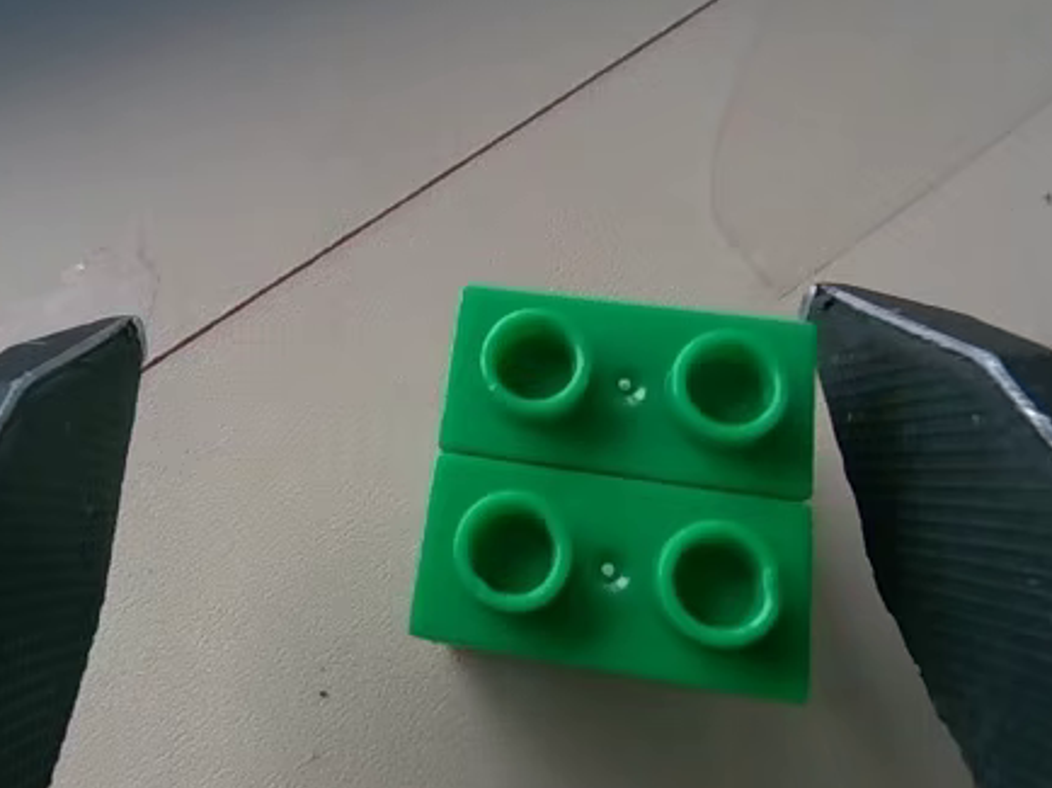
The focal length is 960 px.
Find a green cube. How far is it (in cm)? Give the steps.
Pixel: (614, 575)
Edges: (423, 548), (809, 603)
Size in pixels = √((809 - 423)² + (603 - 548)²) = 390 px
Physical size ≈ 3.4 cm
Distance = focal length × physical size / size in pixels = 960 × 3.4 / 390 = 8.4 cm
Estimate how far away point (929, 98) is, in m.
0.142
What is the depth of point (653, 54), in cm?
14.9
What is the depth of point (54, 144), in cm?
15.1
